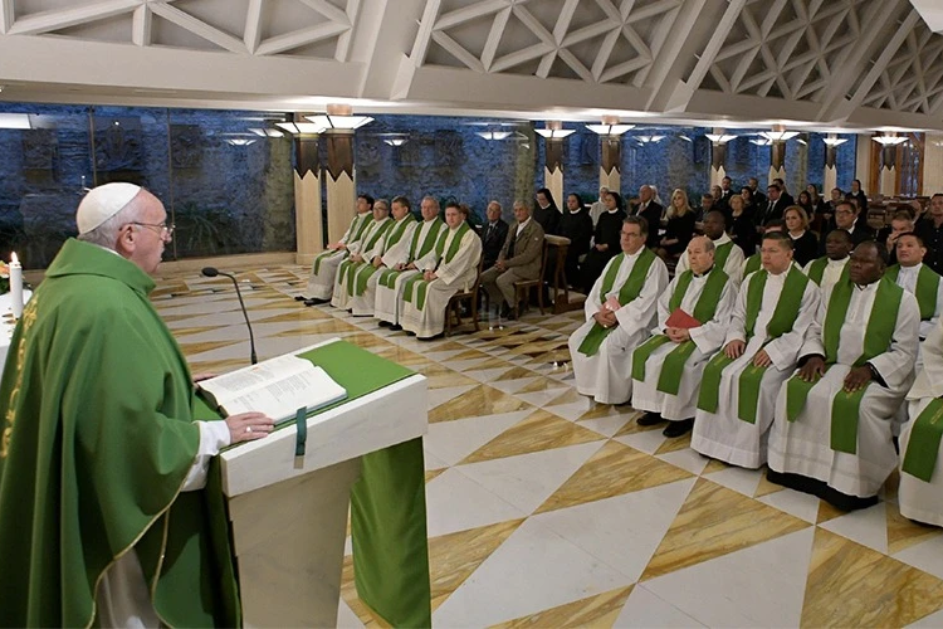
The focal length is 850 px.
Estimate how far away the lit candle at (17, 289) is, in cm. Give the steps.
Edge pixels: (15, 251), (17, 318)
Physical size ≈ 35.3 cm
Size in pixels = √((17 − 15)² + (318 − 251)²) = 67 px
Depth = focal length × physical size / size in pixels = 850 × 35.3 / 67 = 447.8 cm
